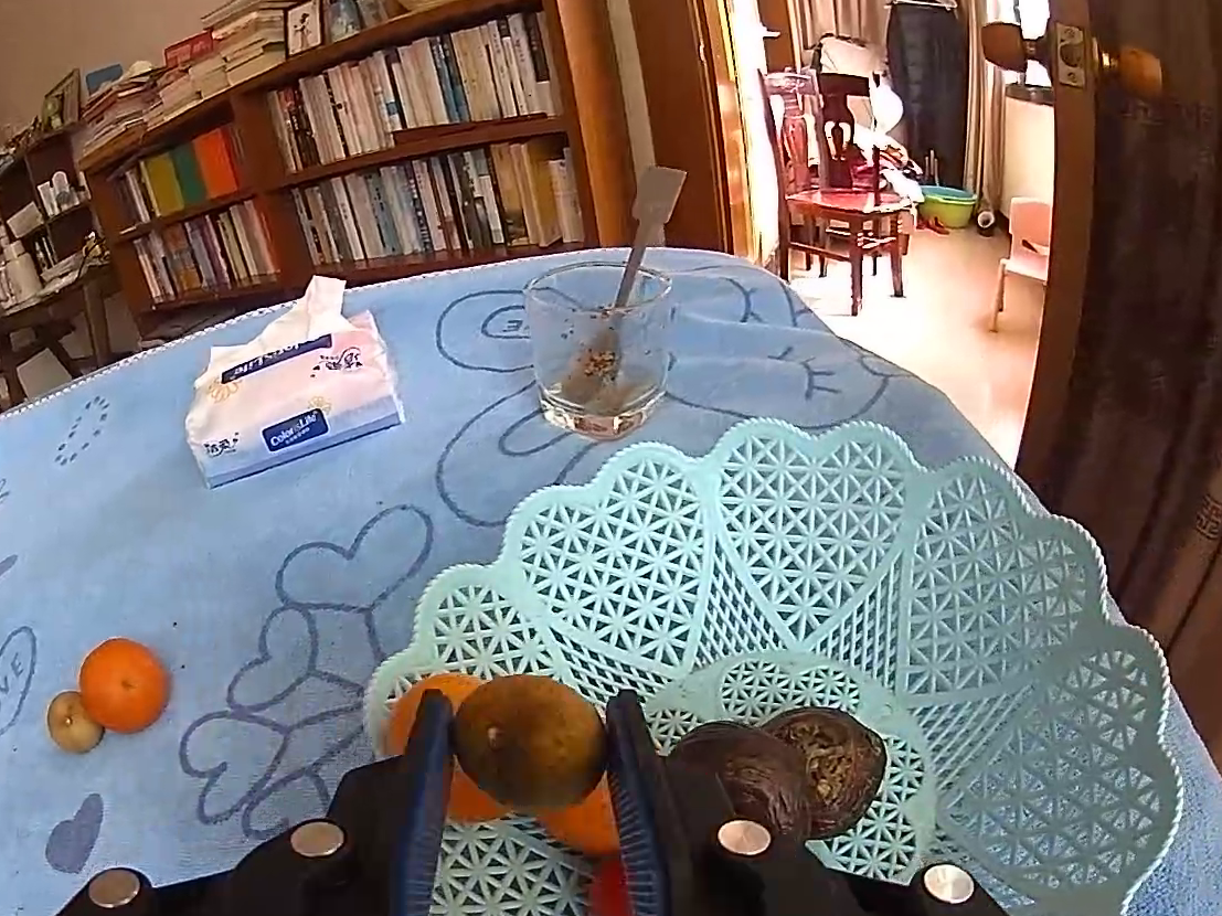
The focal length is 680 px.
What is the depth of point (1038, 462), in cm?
55.0
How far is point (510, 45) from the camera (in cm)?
100.1
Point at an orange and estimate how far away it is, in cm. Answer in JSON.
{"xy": [123, 683], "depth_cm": 23.8}
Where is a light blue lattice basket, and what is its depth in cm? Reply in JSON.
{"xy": [766, 573], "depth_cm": 22.5}
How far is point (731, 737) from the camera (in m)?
0.155
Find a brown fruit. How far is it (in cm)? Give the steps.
Pixel: (528, 737)
Edges: (529, 675), (529, 811)
Size in the image = 811 - 675 = 136 px
Physical size ≈ 2.4 cm
Depth = focal length · physical size / size in the image = 680 · 2.4 / 136 = 12.0 cm
